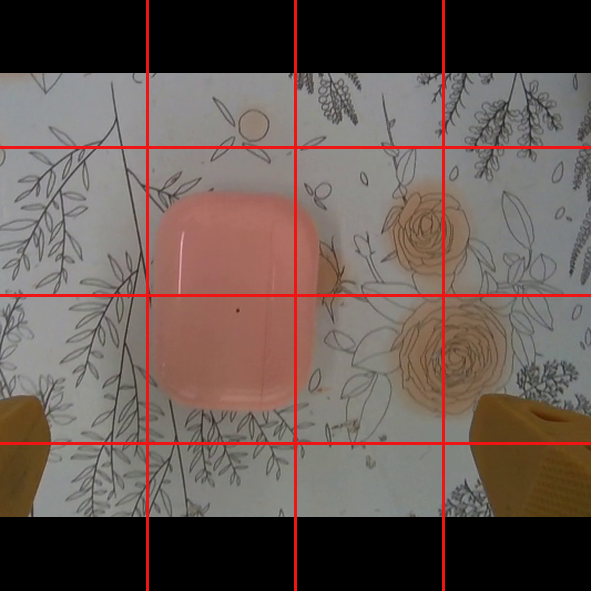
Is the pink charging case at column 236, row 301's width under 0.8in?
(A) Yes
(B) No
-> B
